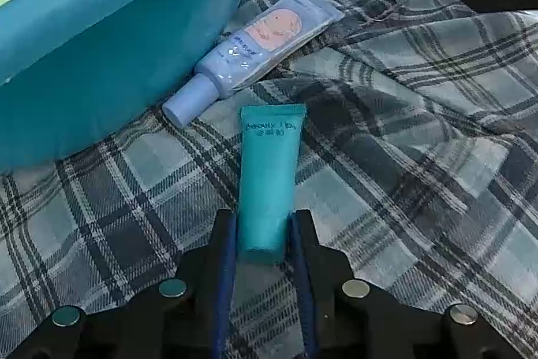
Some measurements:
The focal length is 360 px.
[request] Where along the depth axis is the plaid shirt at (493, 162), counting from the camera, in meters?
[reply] 0.120 meters
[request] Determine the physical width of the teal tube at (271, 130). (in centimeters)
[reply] 2.0 centimeters
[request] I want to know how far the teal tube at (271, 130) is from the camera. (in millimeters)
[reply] 138 millimeters
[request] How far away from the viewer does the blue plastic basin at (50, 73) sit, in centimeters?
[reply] 9.1 centimeters
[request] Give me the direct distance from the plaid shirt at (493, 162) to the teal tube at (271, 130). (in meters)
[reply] 0.091 meters
